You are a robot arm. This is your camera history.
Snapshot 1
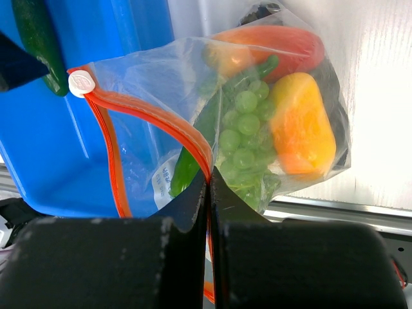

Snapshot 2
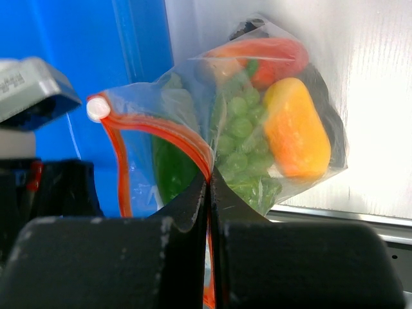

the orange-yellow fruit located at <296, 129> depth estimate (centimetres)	24.3
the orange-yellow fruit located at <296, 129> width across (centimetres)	5.8
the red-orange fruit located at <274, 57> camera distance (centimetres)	25.4
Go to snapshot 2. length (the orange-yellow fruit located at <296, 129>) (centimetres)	10.7
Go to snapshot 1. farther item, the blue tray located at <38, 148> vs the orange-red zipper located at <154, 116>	blue tray
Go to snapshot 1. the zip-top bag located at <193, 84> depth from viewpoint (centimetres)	25.2
